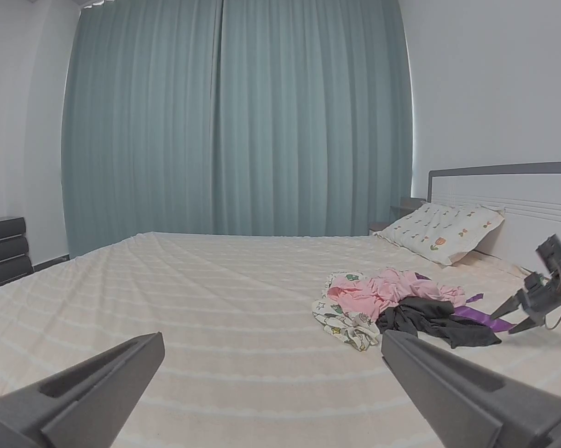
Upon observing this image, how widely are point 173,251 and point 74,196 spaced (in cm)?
176.2

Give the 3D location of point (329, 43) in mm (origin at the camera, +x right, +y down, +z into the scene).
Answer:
(415, -1485, 1654)

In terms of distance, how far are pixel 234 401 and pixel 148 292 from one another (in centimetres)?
49.3

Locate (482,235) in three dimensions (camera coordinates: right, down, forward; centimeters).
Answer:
(88.1, 5.3, 85.8)

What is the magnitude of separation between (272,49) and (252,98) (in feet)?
1.53

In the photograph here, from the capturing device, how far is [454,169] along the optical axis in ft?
4.00

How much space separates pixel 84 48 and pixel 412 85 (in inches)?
125.95

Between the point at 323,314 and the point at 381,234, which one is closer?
the point at 323,314

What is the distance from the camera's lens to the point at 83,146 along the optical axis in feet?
5.98

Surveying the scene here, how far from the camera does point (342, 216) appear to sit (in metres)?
1.89

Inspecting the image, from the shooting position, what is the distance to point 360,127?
5.814 feet

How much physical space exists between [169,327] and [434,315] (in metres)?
0.62

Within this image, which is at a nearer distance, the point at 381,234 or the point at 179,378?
the point at 179,378

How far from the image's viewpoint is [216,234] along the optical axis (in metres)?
1.91

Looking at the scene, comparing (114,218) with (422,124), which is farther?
(114,218)

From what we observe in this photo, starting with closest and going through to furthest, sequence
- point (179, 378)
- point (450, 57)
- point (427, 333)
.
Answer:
point (179, 378) → point (427, 333) → point (450, 57)

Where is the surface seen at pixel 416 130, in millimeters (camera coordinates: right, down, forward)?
(1088, -739, 1685)

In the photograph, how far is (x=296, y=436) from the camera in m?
0.26

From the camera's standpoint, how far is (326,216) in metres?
1.88

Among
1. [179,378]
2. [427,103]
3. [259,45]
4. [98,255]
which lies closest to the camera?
[179,378]

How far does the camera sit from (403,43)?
5.258 ft

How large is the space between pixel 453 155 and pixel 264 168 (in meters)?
1.32

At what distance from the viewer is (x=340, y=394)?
0.33 meters
